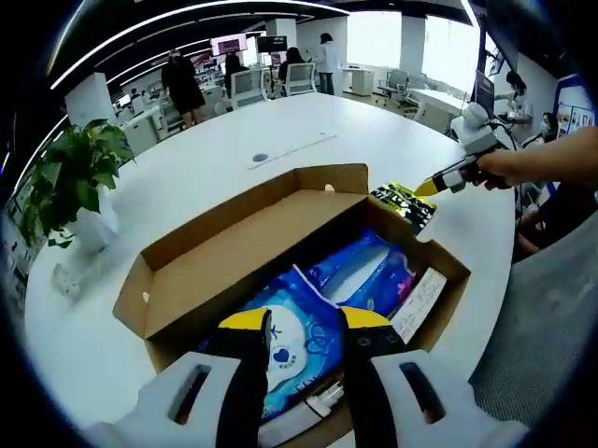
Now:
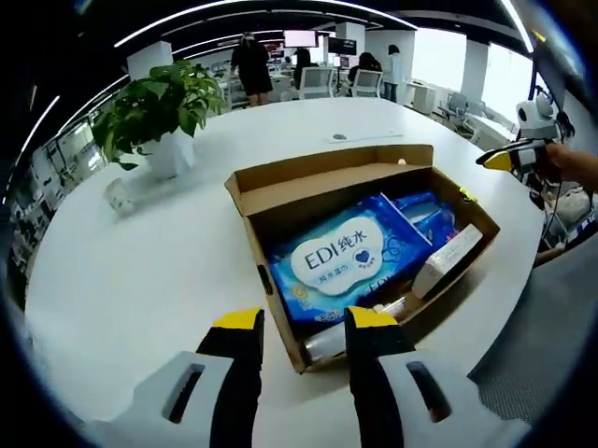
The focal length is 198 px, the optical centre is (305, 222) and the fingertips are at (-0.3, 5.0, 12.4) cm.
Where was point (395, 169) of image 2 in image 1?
[319, 209]
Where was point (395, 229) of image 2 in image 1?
[317, 314]
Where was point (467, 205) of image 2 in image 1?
[421, 245]
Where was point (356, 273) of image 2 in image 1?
[278, 374]
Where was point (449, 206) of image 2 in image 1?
[398, 246]
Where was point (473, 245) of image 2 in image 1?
[431, 306]
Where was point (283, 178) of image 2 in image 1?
[197, 242]
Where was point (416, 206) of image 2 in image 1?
[352, 259]
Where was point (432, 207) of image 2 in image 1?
[375, 251]
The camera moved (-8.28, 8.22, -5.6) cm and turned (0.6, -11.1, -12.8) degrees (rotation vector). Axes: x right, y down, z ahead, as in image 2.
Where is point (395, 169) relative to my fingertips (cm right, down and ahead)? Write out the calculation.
Match in image 1: (319, 209)
Lens distortion: too large to triangulate
Depth by eye ≈ 28.5 cm
Right of the camera ≈ 14.4 cm
Down from the camera ≈ -8.5 cm
From the fingertips = (right, down, depth) − fingertips = (14.4, -8.5, 28.5) − (-0.3, 5.0, 12.4) = (14.7, -13.5, 16.1) cm
Between the fingers? no
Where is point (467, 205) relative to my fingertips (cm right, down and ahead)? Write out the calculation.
Match in image 1: (421, 245)
Lens distortion: too large to triangulate
Depth by eye ≈ 21.5 cm
Right of the camera ≈ 23.6 cm
Down from the camera ≈ -2.5 cm
From the fingertips = (right, down, depth) − fingertips = (23.6, -2.5, 21.5) − (-0.3, 5.0, 12.4) = (23.9, -7.5, 9.1) cm
Between the fingers? no
